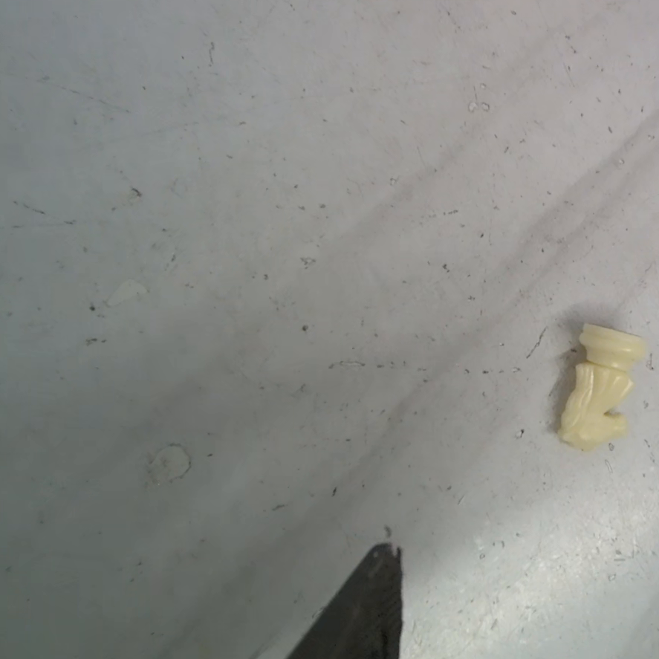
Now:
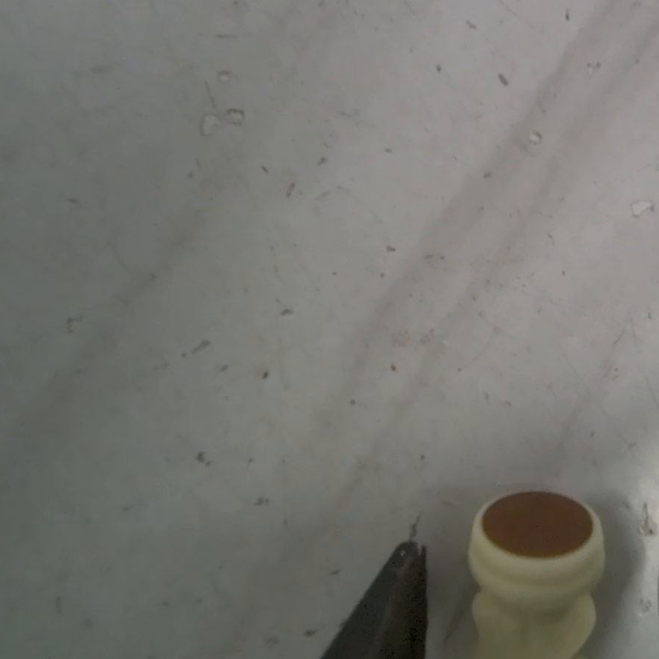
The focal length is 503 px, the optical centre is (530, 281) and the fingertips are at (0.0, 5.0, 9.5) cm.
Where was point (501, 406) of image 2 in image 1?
[590, 285]
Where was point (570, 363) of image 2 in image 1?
[624, 274]
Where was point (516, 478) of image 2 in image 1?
[594, 321]
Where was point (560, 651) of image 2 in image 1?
[616, 394]
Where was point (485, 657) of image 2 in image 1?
[576, 396]
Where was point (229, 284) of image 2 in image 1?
[471, 186]
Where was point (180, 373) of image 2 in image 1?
[441, 222]
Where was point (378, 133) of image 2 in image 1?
[550, 136]
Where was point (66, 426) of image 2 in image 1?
[381, 231]
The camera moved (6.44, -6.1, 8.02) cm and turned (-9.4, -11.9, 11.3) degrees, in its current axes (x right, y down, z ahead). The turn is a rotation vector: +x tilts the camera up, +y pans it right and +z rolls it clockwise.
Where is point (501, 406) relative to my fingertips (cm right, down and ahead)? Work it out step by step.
Match in image 1: (590, 285)
Lens distortion: small
Without the rotation = (590, 285) rotated by (9.4, 11.9, -11.3) degrees = (693, 177)
Parallax in y = 177 - 406 = -229 px
Pixels from centre = 177 - 281 = -104 px
Depth = (focal length * move down - pixels from centre * move ahead) / parallax = (503 * (-6.1) - (-104) * 8.02) / (-229) = (-3068.3 - (-834.08)) / (-229) = -2234.22 / (-229) = 9.8 cm
Right of the camera = (x - centre x) * depth / focal length = (501 - 530) * 9.8 / 503 = -0.6 cm
Down from the camera = (y - centre y) * depth / focal length = (406 - 281) * 9.8 / 503 = 2.4 cm
From the fingertips = (right, down, depth) - fingertips = (-0.6, 2.4, 9.8) - (0.0, 5.0, 9.5) = (-0.6, -2.6, 0.3) cm
Between the fingers? no
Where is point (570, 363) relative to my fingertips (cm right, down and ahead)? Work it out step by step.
Match in image 1: (624, 274)
Lens distortion: small
Without the rotation = (624, 274) rotated by (9.4, 11.9, -11.3) degrees = (729, 157)
Parallax in y = 157 - 363 = -206 px
Pixels from centre = 157 - 281 = -124 px
Depth = (focal length * move down - pixels from centre * move ahead) / parallax = (503 * (-6.1) - (-124) * 8.02) / (-206) = (-3068.3 - (-994.48)) / (-206) = -2073.82 / (-206) = 10.1 cm
Right of the camera = (x - centre x) * depth / focal length = (570 - 530) * 10.1 / 503 = 0.8 cm
Down from the camera = (y - centre y) * depth / focal length = (363 - 281) * 10.1 / 503 = 1.6 cm
From the fingertips = (right, down, depth) - fingertips = (0.8, 1.6, 10.1) - (0.0, 5.0, 9.5) = (0.8, -3.4, 0.6) cm
Between the fingers? no
